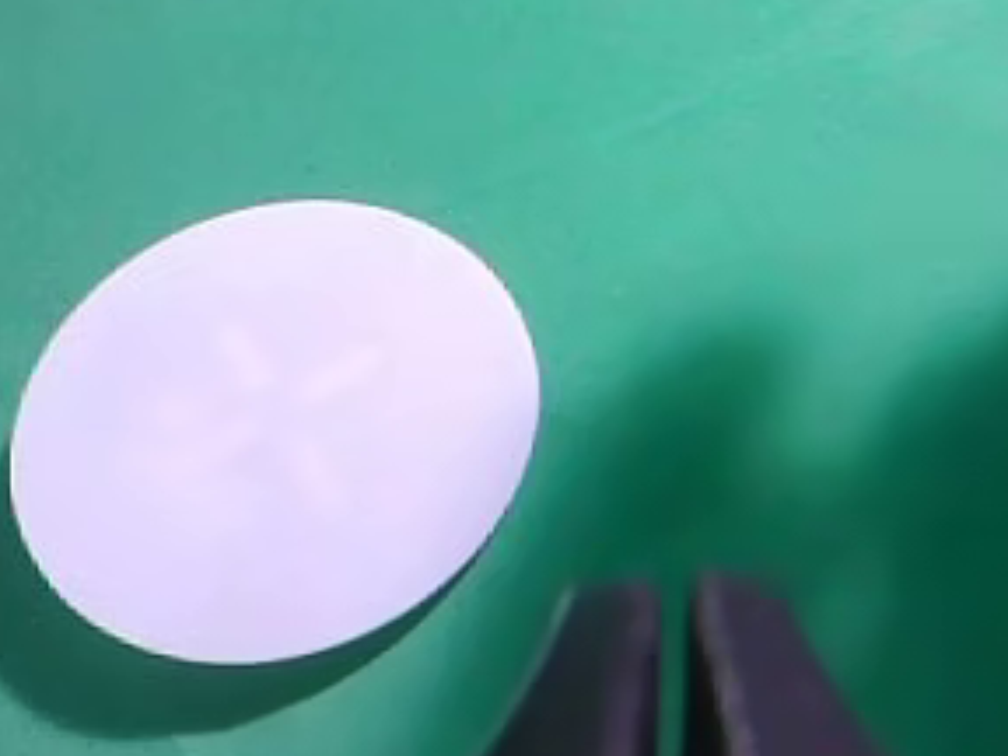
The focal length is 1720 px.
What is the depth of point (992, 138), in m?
0.399
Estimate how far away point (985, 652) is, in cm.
33.1
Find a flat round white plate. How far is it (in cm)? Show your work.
Pixel: (278, 428)
Endpoints: (15, 432), (533, 432)
Size in the image = 533 - 15 = 518 px
True size ~ 11.8 cm
Depth = focal length * true size / size in the image = 1720 * 11.8 / 518 = 39.2 cm
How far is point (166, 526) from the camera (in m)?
0.373
